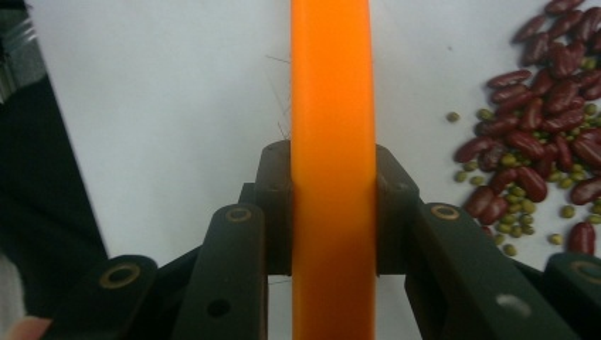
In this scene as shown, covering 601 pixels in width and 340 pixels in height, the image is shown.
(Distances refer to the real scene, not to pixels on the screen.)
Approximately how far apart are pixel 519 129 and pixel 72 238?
12.23 inches

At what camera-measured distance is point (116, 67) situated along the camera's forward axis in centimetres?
18.3

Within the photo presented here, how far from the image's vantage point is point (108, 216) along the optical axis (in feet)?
0.576

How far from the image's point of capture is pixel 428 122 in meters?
0.143

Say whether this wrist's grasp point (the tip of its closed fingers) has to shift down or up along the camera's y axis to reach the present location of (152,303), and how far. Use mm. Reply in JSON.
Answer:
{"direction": "down", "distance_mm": 18}

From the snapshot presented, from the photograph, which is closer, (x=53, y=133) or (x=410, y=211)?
(x=410, y=211)

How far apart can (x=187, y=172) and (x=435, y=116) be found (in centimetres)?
12.9

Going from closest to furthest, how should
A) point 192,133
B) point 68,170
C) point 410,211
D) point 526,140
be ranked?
point 410,211, point 526,140, point 192,133, point 68,170

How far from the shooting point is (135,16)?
0.184 metres

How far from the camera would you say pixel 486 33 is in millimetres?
141

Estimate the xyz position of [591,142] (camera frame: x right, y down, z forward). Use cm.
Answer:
(12.0, -1.1, 12.6)

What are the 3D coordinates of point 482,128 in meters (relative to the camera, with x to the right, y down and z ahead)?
(0.082, -0.019, 0.137)

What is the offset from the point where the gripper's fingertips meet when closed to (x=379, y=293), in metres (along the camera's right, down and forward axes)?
(0.028, 0.051, 0.029)

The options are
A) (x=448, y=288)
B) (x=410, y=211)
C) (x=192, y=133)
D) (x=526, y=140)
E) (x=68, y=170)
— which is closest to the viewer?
(x=448, y=288)

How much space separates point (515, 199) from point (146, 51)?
0.206 meters

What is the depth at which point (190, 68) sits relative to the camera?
0.172 meters

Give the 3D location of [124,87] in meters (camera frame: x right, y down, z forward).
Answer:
(-0.104, -0.049, 0.181)

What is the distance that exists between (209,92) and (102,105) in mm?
70

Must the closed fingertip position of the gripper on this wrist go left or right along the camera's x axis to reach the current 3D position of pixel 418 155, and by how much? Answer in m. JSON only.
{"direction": "right", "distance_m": 0.046}

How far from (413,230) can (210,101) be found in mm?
132

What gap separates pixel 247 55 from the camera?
16.5 centimetres

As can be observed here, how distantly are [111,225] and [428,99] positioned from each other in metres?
0.182

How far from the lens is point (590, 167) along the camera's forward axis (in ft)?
0.415

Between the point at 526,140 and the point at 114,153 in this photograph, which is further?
the point at 114,153

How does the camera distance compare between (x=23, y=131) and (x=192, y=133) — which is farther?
(x=23, y=131)

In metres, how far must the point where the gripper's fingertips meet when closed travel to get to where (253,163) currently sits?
0.058

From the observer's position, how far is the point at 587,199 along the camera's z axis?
0.126 metres
